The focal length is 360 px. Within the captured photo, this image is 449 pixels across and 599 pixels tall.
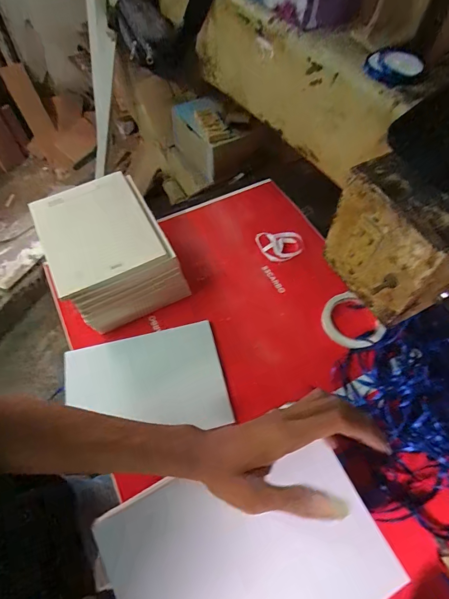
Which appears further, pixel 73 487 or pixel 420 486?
pixel 420 486

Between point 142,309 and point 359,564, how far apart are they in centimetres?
43.6

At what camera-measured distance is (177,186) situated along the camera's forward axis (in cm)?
128.1

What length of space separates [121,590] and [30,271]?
1.369 m

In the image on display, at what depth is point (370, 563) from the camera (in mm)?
323

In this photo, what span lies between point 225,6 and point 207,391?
2.065ft

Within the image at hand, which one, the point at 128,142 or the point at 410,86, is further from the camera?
the point at 128,142

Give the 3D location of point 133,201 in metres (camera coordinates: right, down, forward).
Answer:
(-0.170, -0.182, 0.672)

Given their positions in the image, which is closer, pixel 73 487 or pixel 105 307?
pixel 73 487

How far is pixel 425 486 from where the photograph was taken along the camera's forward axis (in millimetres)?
465

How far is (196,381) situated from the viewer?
0.610 m

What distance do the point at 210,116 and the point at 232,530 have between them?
0.980m

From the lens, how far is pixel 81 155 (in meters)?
1.992

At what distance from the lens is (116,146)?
1886mm

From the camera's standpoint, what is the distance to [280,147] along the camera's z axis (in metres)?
0.937

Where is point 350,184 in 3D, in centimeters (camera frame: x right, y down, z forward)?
(12.3, -11.3, 35.3)

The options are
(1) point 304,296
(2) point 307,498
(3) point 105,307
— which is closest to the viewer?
(2) point 307,498

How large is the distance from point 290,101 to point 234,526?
1.826ft

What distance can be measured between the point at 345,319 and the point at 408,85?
1.112 ft

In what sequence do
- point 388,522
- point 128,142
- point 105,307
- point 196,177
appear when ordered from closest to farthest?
point 388,522
point 105,307
point 196,177
point 128,142

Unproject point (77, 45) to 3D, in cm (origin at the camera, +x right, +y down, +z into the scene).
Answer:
(-65.5, -113.2, 160.6)

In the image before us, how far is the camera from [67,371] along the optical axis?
1.871 feet

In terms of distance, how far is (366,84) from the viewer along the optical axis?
0.415 meters
